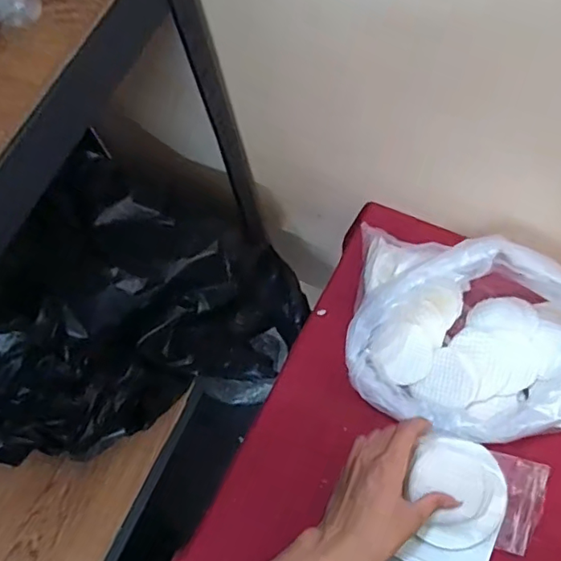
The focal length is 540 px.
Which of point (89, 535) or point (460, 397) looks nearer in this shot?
point (460, 397)

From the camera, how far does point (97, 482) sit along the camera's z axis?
0.816 meters

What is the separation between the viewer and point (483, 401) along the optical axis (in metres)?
0.567

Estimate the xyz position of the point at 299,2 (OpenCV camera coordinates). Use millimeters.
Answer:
(28, -316, 687)

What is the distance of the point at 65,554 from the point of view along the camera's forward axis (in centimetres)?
77.8

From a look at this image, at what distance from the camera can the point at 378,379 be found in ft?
1.896

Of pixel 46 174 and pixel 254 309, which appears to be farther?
pixel 254 309

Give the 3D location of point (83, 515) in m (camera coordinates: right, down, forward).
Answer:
(-0.289, 0.351, 0.795)

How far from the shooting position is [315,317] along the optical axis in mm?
667

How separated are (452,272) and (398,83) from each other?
374 millimetres

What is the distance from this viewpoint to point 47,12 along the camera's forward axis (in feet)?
1.616

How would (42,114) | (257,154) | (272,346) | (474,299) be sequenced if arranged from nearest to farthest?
(42,114) → (474,299) → (257,154) → (272,346)

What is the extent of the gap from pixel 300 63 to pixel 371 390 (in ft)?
1.395

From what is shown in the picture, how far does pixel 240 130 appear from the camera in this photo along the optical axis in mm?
735

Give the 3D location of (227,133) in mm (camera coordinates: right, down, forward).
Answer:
(-62, -177, 725)

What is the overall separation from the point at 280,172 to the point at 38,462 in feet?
1.837

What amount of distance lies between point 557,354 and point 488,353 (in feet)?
0.256

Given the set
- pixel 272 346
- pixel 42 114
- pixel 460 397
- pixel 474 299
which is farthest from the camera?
pixel 272 346

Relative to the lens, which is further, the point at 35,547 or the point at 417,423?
the point at 35,547

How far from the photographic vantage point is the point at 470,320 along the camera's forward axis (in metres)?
0.631

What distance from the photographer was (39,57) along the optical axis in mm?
476

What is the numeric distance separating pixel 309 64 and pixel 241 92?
0.102 m

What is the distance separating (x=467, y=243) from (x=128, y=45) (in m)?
0.360
